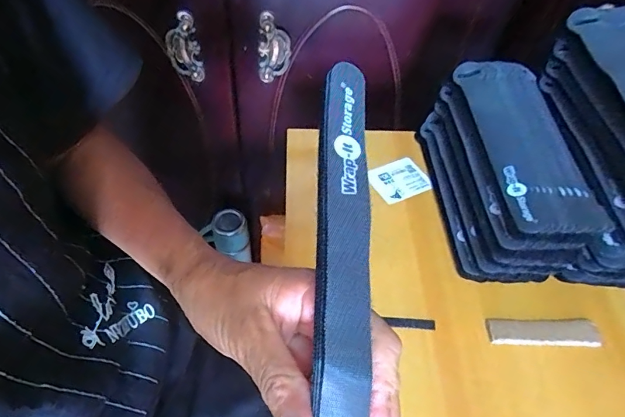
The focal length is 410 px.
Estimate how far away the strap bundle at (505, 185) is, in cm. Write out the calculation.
Edges: (454, 69), (565, 274)
Physical size ≈ 21.6 cm
Size in pixels = sqrt((565 - 454)^2 + (274 - 69)^2) = 233 px
Depth = focal length * physical size / size in pixels = 410 * 21.6 / 233 = 38.0 cm
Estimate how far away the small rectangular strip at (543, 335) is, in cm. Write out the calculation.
Edges: (486, 330), (600, 333)
Physical size ≈ 9.3 cm
Size in pixels = sqrt((600 - 486)^2 + (333 - 330)^2) = 114 px
Depth = focal length * physical size / size in pixels = 410 * 9.3 / 114 = 33.4 cm
